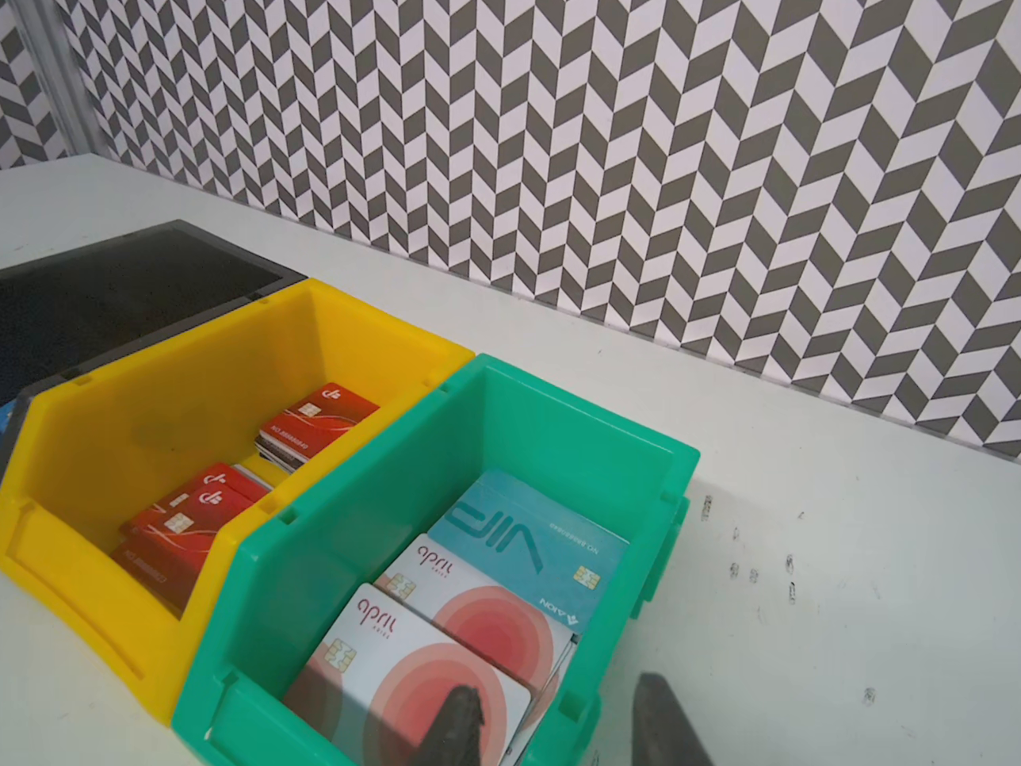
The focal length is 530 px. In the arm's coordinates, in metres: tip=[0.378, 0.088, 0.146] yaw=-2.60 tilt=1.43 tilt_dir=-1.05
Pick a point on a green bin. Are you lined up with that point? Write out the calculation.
Green bin: at (597, 442)
Where the gripper would land if lowered vertically: below the image
Error right in the image ~ 0.050 m
Error up in the image ~ 0.158 m
Image right, in the arm's axes = (cos(yaw), sin(yaw)) = (cos(-2.60), sin(-2.60)) = (-0.857, -0.516)
Image up, in the arm's axes = (-sin(yaw), cos(yaw)) = (0.516, -0.857)
Move = error right * image right + error up * image up = 0.050 * (-0.857, -0.516) + 0.158 * (0.516, -0.857) = (0.039, -0.161) m
New position = tip + move = (0.378, 0.088) + (0.039, -0.161) = (0.417, -0.073) m
Length of the move = sqrt(0.039**2 + (-0.161)**2) = 0.166 m
Lined up (within 0.02 m)? 0.166 >= 0.02, so no
